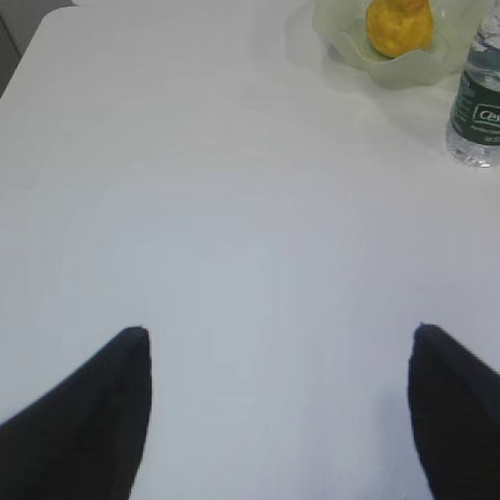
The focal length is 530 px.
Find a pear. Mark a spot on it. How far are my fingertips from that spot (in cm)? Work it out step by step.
Where the fingertips would meet: pixel (279, 364), depth ≈ 12.0 cm
Pear: pixel (399, 15), depth ≈ 52.8 cm
Ahead = object depth − fingertip depth = 52.8 − 12.0 = 40.8 cm
Right of the fingertips ≈ 12.7 cm
Down from the fingertips ≈ -23.9 cm
Total distance = √(ahead² + right² + down²) = √(40.8² + 12.7² + (-23.9)²) = 49.0 cm
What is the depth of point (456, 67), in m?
0.553
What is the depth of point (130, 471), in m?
0.106
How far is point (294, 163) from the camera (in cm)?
48.1
